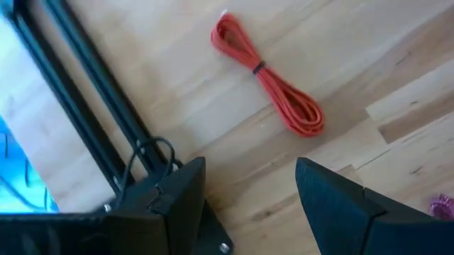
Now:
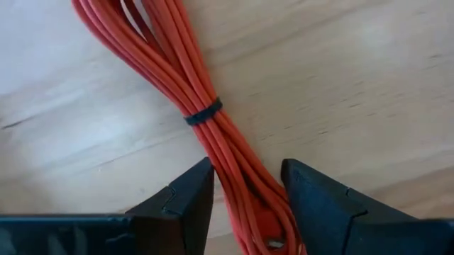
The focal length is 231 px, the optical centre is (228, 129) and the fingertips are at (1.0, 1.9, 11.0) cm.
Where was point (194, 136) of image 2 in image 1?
[258, 80]
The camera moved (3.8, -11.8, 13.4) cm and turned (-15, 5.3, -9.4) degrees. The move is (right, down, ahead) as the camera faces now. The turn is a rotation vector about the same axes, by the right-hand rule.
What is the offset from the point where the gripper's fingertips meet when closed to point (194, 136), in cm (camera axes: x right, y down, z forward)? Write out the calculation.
Match in image 1: (258, 80)
Lens distortion: small
Corrected for the turn = (258, 80) rotated by (15, -5.3, 9.4) degrees = (252, 17)
Disparity in y = 17 - 136 = -119 px
Pixels from centre = 17 - 129 = -112 px
Depth = (focal length * move down - pixels from centre * move ahead) / disparity = (231 * (-11.8) - (-112) * 13.4) / (-119) = (-2725.8 - (-1500.8)) / (-119) = -1225 / (-119) = 10.3 cm
Right of the camera = (x - centre x) * depth / focal length = (194 - 228) * 10.3 / 231 = -1.5 cm
Down from the camera = (y - centre y) * depth / focal length = (136 - 129) * 10.3 / 231 = 0.3 cm
From the fingertips = (right, down, depth) - fingertips = (-1.5, 0.3, 10.3) - (1.0, 1.9, 11.0) = (-2.5, -1.6, -0.7) cm
Between the fingers? maybe
